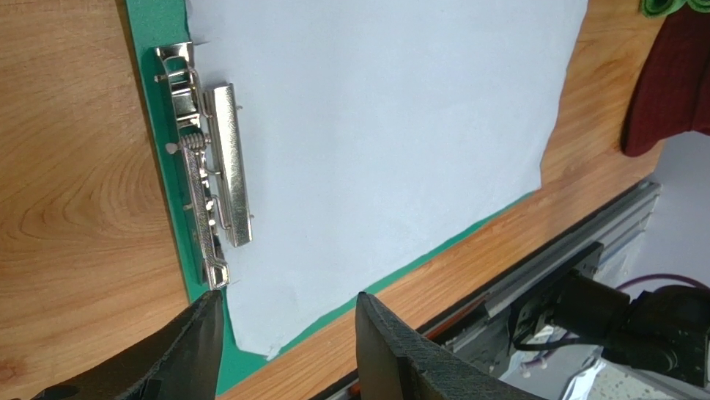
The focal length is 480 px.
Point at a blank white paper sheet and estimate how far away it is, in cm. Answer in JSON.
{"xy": [396, 73], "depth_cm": 23.9}
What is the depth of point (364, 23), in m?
0.21
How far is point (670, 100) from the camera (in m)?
0.46
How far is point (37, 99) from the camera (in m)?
0.14
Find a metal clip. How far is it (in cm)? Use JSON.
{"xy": [204, 110], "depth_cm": 17.7}
